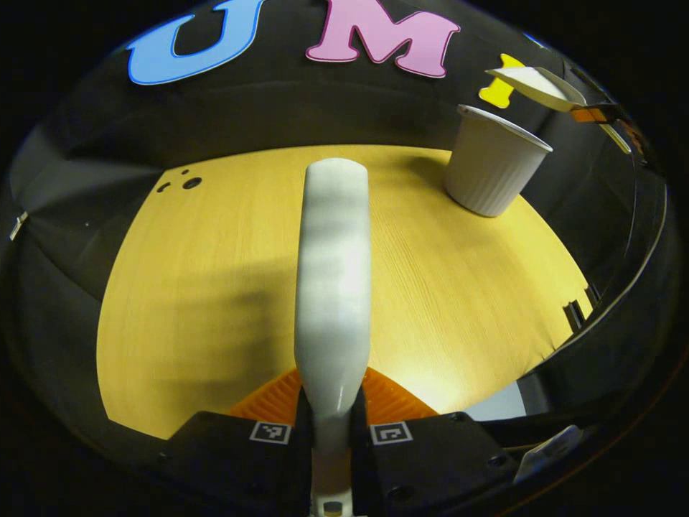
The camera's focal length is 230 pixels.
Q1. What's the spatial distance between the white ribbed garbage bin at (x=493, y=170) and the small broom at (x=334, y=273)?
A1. 439 mm

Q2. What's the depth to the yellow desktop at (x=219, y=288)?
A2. 290 mm

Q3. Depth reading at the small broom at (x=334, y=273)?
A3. 109 mm

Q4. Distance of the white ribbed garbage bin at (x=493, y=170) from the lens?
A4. 353 mm

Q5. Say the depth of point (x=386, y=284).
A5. 318 mm

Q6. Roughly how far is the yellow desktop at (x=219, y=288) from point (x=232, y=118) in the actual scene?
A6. 484 mm

